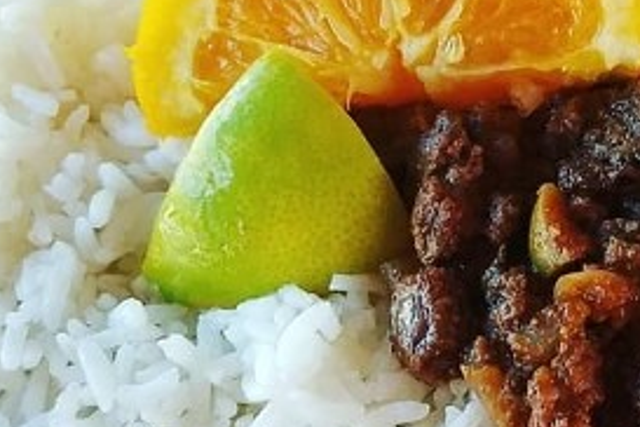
The lime wedge at x=273, y=195 is at a depth of thirty-seven centimetres.
The spot at x=406, y=249 has a depth from the camera of thirty-nine centimetres.
The distance separating the spot at x=406, y=249 and the spot at x=439, y=15 is roughly four centimetres.
The spot at x=582, y=85 has a depth from the camera of thirty-nine centimetres.
As far as I can tell, the spot at x=460, y=144 is thirty-eight centimetres from the camera.
From the lens, the spot at x=439, y=15 is about thirty-nine centimetres away.
